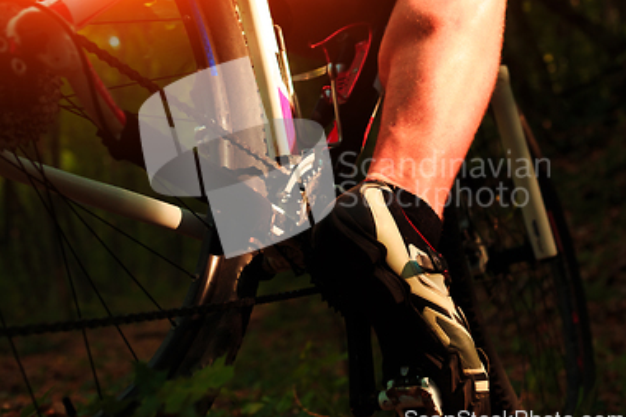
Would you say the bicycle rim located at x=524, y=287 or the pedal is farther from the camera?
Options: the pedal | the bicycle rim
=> the bicycle rim
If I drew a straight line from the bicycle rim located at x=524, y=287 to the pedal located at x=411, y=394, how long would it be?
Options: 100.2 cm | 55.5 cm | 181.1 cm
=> 55.5 cm
